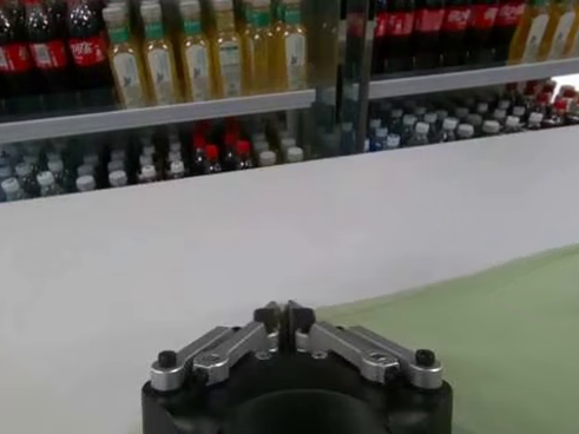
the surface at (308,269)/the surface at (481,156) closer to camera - the surface at (308,269)
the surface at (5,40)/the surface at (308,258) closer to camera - the surface at (308,258)
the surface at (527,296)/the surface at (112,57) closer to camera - the surface at (527,296)
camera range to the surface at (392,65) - 0.954 m
